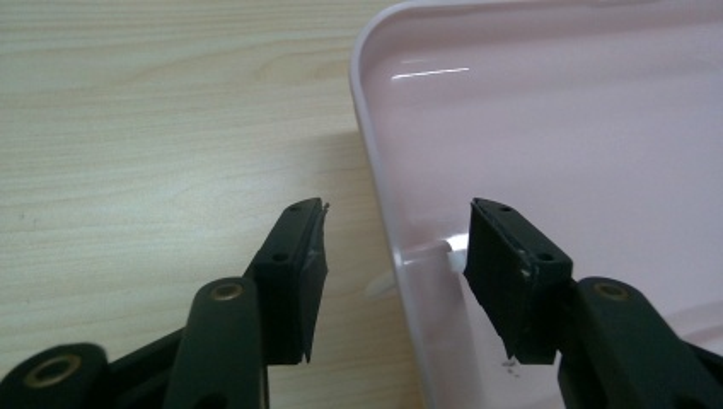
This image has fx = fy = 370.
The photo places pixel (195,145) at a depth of 7.6 inches.
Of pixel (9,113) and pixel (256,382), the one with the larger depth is pixel (9,113).
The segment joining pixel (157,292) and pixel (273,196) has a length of 2.9 inches.
